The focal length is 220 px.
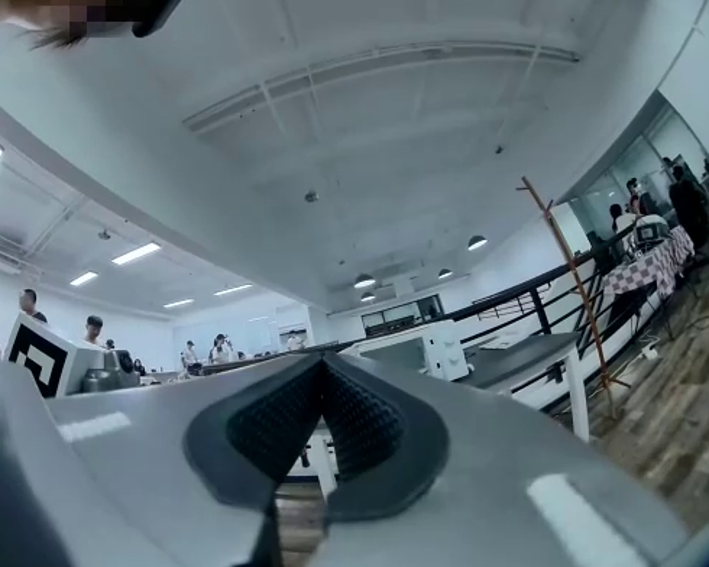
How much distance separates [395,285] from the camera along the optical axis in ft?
21.339

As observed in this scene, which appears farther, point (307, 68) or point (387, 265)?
point (387, 265)

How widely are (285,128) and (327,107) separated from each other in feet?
1.977

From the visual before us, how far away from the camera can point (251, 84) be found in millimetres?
1447

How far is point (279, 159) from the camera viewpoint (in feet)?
8.979

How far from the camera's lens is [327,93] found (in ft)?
6.435

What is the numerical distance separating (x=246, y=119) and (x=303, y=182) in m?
1.484

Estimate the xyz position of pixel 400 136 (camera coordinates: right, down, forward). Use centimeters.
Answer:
(75.8, -221.4, 289.2)

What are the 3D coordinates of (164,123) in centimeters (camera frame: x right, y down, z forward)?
(-180.2, -147.9, 127.0)

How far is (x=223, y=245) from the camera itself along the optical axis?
2280 millimetres

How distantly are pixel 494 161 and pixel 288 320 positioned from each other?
6199 mm

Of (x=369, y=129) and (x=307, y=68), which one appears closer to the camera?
(x=307, y=68)

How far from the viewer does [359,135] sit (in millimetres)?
2718

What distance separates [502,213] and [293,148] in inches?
198.90

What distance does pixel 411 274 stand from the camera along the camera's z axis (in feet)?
21.696

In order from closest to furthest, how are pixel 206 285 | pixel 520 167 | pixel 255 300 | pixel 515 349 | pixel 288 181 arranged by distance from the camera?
pixel 515 349 → pixel 288 181 → pixel 520 167 → pixel 206 285 → pixel 255 300

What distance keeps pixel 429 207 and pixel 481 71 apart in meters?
3.353

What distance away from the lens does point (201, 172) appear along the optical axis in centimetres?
189.1

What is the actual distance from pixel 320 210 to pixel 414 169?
2.020m

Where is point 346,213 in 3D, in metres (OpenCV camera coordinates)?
(-0.158, -1.517, 4.577)

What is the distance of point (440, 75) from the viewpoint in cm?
198.8

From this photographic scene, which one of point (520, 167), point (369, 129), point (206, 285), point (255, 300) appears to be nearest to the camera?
point (369, 129)

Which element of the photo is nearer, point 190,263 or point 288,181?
point 288,181
